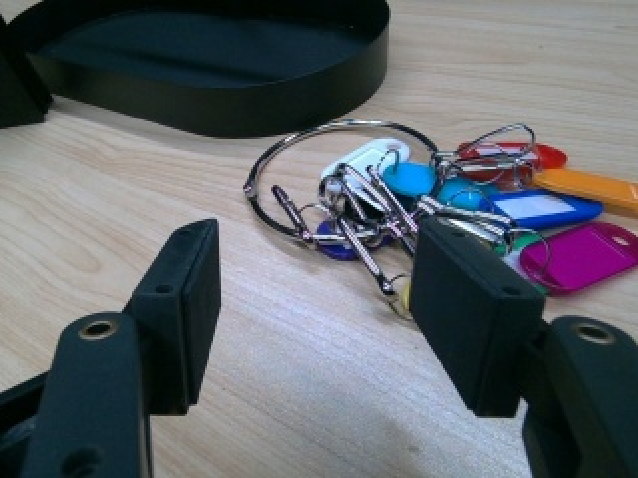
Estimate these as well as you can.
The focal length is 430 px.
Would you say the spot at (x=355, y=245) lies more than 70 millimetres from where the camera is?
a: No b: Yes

b: Yes

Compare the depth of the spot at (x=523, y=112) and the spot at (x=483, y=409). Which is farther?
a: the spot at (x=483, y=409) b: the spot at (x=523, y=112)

b: the spot at (x=523, y=112)

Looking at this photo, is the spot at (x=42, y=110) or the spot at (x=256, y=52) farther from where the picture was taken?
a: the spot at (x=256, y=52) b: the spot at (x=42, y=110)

a: the spot at (x=256, y=52)

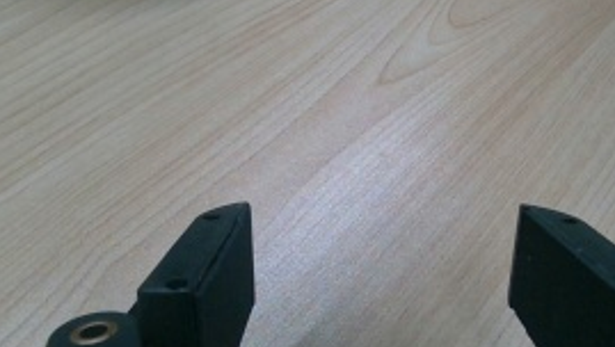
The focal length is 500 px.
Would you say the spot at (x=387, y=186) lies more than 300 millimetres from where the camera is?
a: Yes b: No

b: No

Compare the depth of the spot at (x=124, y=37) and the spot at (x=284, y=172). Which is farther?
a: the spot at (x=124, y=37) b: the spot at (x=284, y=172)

a: the spot at (x=124, y=37)

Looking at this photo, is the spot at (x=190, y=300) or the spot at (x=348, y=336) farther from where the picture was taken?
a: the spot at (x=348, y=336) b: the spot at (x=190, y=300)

a: the spot at (x=348, y=336)

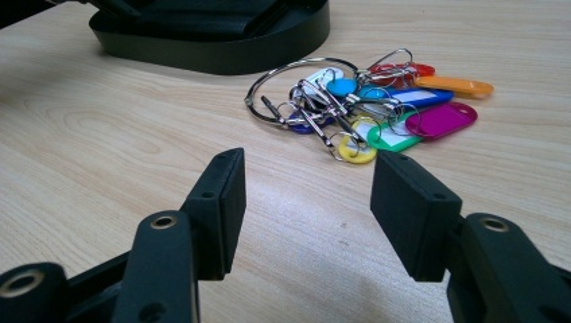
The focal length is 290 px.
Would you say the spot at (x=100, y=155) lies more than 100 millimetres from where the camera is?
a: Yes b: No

a: Yes

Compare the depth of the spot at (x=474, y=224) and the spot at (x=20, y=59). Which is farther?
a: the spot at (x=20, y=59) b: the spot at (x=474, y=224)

a: the spot at (x=20, y=59)

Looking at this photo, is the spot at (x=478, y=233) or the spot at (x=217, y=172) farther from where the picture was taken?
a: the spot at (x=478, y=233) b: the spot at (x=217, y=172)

b: the spot at (x=217, y=172)

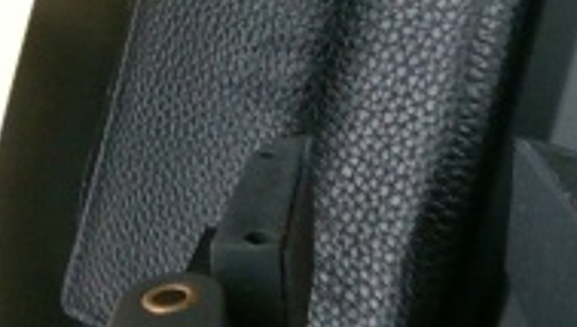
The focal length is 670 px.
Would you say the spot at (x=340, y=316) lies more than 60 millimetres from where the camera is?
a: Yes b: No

a: Yes

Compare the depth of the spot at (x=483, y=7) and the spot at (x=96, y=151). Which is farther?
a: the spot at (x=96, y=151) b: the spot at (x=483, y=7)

a: the spot at (x=96, y=151)

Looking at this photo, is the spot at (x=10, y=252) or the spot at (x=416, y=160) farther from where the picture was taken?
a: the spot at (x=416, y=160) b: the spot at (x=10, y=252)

b: the spot at (x=10, y=252)

